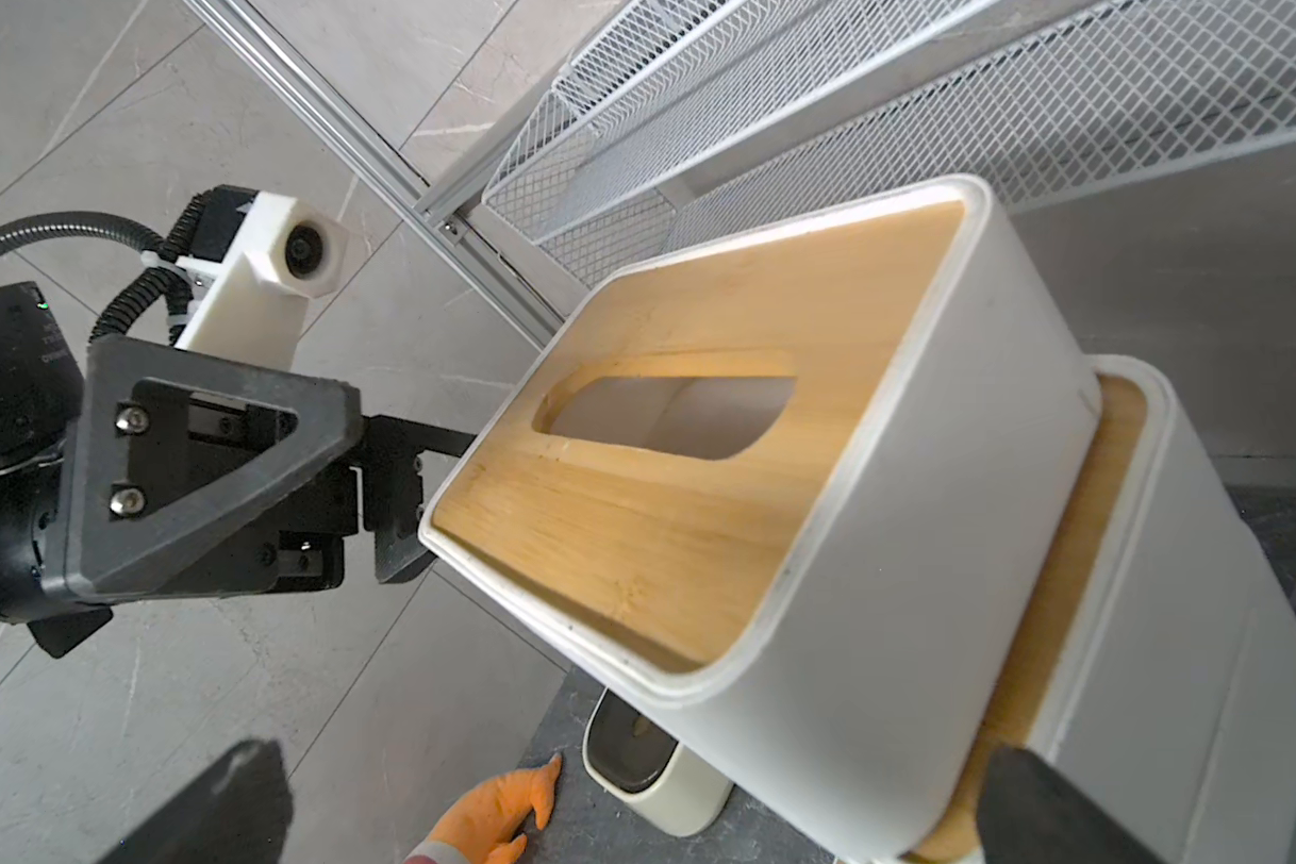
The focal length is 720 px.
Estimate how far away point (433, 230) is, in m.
0.788
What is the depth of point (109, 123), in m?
0.651
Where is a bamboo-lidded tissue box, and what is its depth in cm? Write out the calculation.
Pixel: (754, 498)
Edge pixels: (644, 712), (1011, 226)
Span in pixels = √((1011 - 644)² + (712 - 226)²) = 609 px
Actual span ≈ 11.0 cm
Depth = focal length × actual span / span in pixels = 720 × 11.0 / 609 = 13.0 cm
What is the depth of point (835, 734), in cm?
11.7
